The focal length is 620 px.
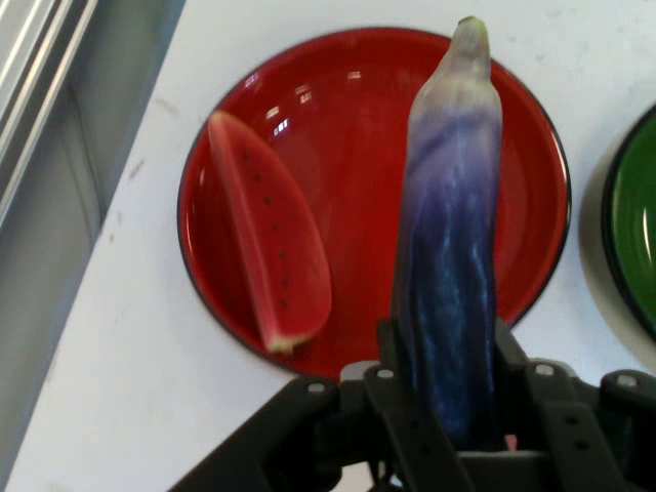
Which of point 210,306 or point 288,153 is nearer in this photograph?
point 210,306

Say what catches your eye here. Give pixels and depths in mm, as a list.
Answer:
- glossy red round plate (359,134): 439 mm
- red watermelon slice (272,247): 352 mm

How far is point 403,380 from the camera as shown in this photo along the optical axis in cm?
13.4

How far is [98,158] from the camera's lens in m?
0.772

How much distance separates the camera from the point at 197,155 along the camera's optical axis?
41.0 cm

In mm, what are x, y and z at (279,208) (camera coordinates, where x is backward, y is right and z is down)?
(-376, -30, -22)

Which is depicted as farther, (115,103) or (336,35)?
(115,103)

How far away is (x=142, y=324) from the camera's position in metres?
0.423

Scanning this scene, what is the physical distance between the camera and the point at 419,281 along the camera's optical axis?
15.4cm

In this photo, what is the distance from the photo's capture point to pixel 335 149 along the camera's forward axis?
17.27 inches

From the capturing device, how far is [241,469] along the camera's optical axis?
104 mm

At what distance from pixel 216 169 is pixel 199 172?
0.039 m

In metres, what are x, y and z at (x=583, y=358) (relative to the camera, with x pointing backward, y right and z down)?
(-0.372, 0.151, 0.067)

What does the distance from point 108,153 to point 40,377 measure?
0.292 meters

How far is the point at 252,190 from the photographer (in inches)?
14.30

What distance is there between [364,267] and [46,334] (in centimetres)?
52.3

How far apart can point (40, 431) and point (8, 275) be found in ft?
1.008

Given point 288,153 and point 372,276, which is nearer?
point 372,276
